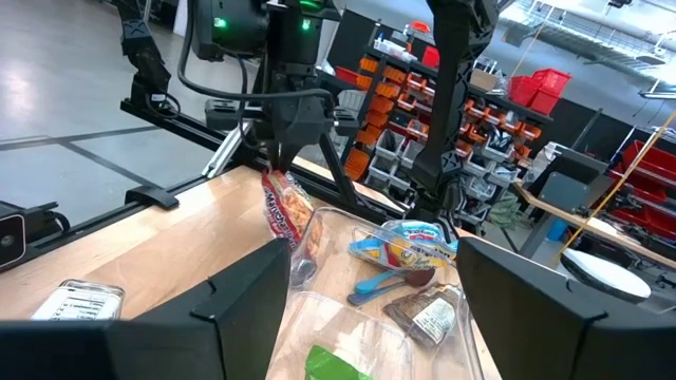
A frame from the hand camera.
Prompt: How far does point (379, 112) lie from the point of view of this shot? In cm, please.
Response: 254.4 centimetres

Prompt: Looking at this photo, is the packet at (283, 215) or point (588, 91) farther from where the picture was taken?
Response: Point (588, 91)

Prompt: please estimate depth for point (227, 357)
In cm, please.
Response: 6.2 centimetres

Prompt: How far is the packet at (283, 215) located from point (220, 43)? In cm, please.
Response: 19.7 centimetres

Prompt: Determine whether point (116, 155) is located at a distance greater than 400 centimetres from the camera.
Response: No

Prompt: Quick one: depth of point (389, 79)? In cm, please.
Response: 246.6 centimetres

